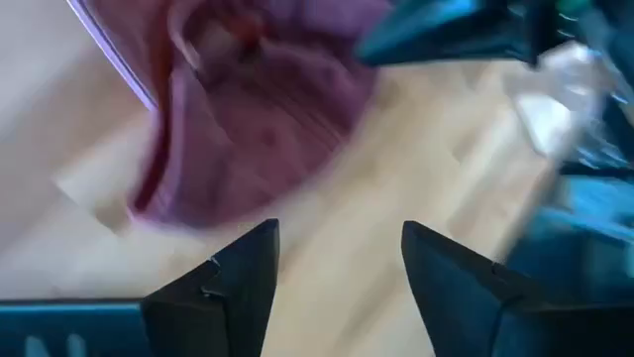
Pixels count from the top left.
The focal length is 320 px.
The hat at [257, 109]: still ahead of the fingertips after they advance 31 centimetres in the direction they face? Nope.
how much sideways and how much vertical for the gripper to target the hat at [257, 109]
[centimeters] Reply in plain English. Relative to where the gripper currently aims, the hat at [257, 109] lies 5.3 centimetres to the left and 2.6 centimetres up.
